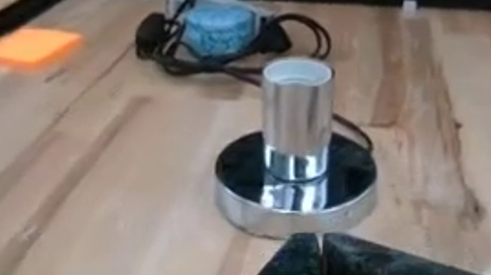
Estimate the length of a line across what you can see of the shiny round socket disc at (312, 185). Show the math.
Actual span ≈ 9.1 cm
Endpoints: (218, 184), (374, 187)
Span in pixels = √((374 − 218)² + (187 − 184)²) = 156 px
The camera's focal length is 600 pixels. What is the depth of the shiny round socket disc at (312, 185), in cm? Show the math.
Depth = focal length × actual span ÷ span in pixels = 600 × 9.1 ÷ 156 = 35.0 cm
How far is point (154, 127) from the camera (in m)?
0.440
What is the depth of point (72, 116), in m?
0.455
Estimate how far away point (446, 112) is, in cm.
45.7
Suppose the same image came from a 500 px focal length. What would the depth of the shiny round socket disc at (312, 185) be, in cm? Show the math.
Depth = focal length × actual span ÷ span in pixels = 500 × 9.1 ÷ 156 = 29.2 cm
